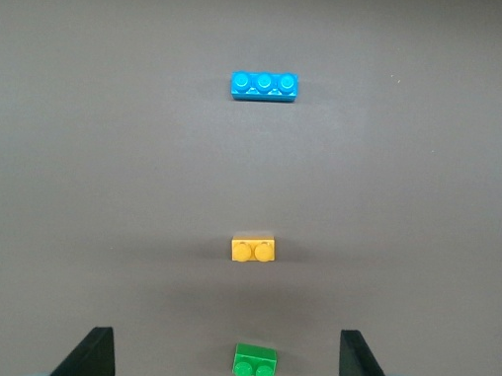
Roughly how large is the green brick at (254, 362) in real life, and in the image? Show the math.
Actual span ≈ 6.0 cm
Endpoints: (235, 360), (275, 366)
Span in pixels = √((275 - 235)² + (366 - 360)²) = 40 px
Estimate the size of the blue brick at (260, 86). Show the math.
Actual span ≈ 9.1 cm
Endpoints: (231, 85), (296, 88)
Span in pixels = √((296 - 231)² + (88 - 85)²) = 65 px
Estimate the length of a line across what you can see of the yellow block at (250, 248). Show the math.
Actual span ≈ 6.1 cm
Endpoints: (231, 248), (274, 248)
Span in pixels = 274 - 231 = 43 px
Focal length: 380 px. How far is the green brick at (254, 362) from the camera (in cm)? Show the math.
Depth = focal length × actual span / span in pixels = 380 × 6.0 / 40 = 57.0 cm
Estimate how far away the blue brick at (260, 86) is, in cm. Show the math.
Depth = focal length × actual span / span in pixels = 380 × 9.1 / 65 = 53.2 cm
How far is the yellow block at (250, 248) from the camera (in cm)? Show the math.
Depth = focal length × actual span / span in pixels = 380 × 6.1 / 43 = 53.9 cm
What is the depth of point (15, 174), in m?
0.59
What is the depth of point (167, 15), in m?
0.57
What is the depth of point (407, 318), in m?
0.60
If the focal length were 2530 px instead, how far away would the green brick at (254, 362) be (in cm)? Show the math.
Depth = focal length × actual span / span in pixels = 2530 × 6.0 / 40 = 379.5 cm
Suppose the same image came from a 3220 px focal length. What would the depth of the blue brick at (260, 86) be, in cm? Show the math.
Depth = focal length × actual span / span in pixels = 3220 × 9.1 / 65 = 450.8 cm
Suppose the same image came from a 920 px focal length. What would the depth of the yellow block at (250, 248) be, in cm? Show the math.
Depth = focal length × actual span / span in pixels = 920 × 6.1 / 43 = 130.5 cm
